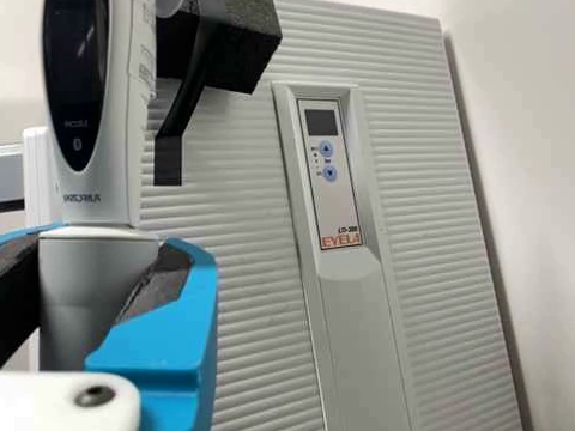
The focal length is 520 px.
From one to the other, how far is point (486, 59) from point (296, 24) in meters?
0.170

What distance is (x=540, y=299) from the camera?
0.420m

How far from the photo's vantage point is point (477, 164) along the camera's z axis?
0.456 metres

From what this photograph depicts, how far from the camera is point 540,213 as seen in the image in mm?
419

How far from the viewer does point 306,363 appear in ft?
1.163

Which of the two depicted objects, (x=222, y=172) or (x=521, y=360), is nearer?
(x=222, y=172)

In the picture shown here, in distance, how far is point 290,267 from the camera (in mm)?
357

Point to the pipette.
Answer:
(103, 97)

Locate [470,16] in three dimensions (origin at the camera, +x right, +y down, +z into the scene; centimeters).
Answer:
(15.7, -17.2, 45.9)

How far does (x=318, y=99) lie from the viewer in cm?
38.2

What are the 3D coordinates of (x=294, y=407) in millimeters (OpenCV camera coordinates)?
(4, 127, 349)

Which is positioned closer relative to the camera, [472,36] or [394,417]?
[394,417]

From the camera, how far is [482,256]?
0.421 meters

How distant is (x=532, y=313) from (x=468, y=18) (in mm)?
252

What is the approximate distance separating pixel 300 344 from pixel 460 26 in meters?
0.311

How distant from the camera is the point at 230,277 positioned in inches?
13.56

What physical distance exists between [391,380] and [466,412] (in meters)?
0.070
